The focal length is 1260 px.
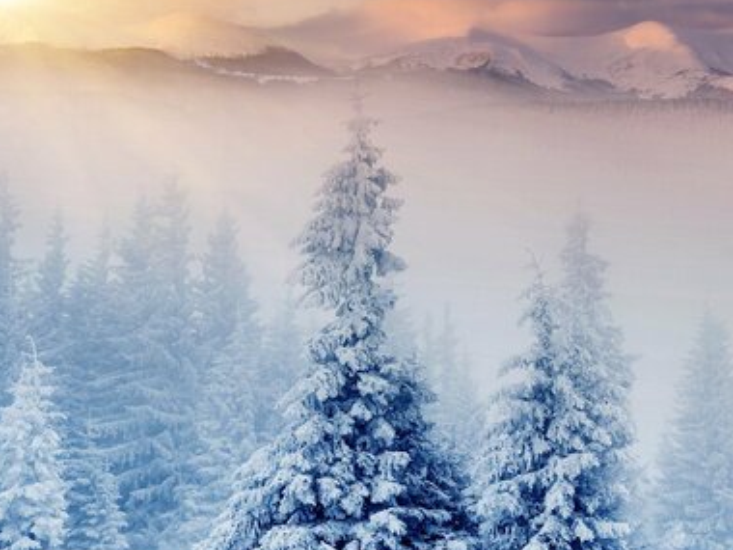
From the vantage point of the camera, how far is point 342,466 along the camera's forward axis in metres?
33.9

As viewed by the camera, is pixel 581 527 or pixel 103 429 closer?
pixel 581 527

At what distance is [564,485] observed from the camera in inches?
1274

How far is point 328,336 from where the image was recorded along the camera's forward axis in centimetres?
3492

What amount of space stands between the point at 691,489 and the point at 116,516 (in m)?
30.2

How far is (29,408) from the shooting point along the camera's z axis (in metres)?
44.2

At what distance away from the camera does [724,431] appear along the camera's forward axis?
68.0 metres

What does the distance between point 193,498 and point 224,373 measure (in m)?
6.95

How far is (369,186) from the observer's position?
35836mm

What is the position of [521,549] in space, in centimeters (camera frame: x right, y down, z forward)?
(406, 716, 3294)

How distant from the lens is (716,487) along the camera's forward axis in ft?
219

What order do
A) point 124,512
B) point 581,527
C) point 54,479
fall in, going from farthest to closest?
1. point 124,512
2. point 54,479
3. point 581,527

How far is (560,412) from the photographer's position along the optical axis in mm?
33428

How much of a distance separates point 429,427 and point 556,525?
522 cm

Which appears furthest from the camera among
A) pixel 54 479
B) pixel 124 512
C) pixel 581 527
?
pixel 124 512

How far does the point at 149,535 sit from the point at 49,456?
18.4 meters

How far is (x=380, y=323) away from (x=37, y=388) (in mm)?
15372

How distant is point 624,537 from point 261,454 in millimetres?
10114

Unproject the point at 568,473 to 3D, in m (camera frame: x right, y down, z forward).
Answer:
(5.16, 5.09, 32.38)

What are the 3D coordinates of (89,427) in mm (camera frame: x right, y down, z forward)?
(-13424, 7386, 60648)

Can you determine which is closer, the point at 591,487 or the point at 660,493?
the point at 591,487

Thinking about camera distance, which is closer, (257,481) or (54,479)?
(257,481)

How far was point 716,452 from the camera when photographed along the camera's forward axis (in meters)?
67.6
